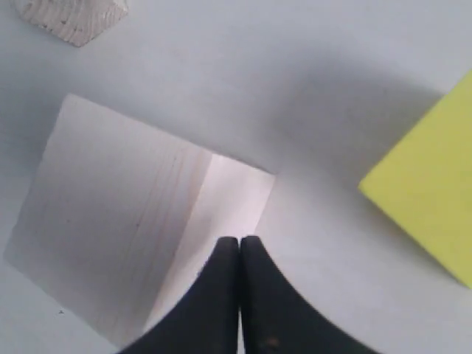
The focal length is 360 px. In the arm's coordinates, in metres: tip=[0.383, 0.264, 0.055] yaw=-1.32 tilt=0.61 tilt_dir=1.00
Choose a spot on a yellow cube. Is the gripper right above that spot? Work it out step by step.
Yellow cube: pixel (431, 200)
Where the gripper would land: (298, 237)
Error right in the image ≈ 0.057 m
Error up in the image ≈ 0.022 m
Image right, in the arm's axes = (cos(yaw), sin(yaw)) = (cos(-1.32), sin(-1.32)) = (0.248, -0.969)
Image up, in the arm's axes = (-sin(yaw), cos(yaw)) = (0.969, 0.248)
Move = error right * image right + error up * image up = 0.057 * (0.248, -0.969) + 0.022 * (0.969, 0.248) = (0.035, -0.050) m
Goal = tip + move = (0.383, 0.264) + (0.035, -0.050) = (0.418, 0.214) m
Distance to move = sqrt(0.035^2 + (-0.050)^2) = 0.061 m
Lined up (within 0.02 m)? 0.061 >= 0.02, so no
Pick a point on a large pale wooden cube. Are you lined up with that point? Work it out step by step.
Large pale wooden cube: pixel (126, 214)
Where the gripper would land: (298, 237)
Error right in the image ≈ -0.046 m
Error up in the image ≈ 0.015 m
Image right, in the arm's axes = (cos(yaw), sin(yaw)) = (cos(-1.32), sin(-1.32)) = (0.248, -0.969)
Image up, in the arm's axes = (-sin(yaw), cos(yaw)) = (0.969, 0.248)
Move = error right * image right + error up * image up = -0.046 * (0.248, -0.969) + 0.015 * (0.969, 0.248) = (0.003, 0.048) m
Goal = tip + move = (0.383, 0.264) + (0.003, 0.048) = (0.386, 0.312) m
Distance to move = sqrt(0.003^2 + 0.048^2) = 0.048 m
Lined up (within 0.02 m)? 0.048 >= 0.02, so no
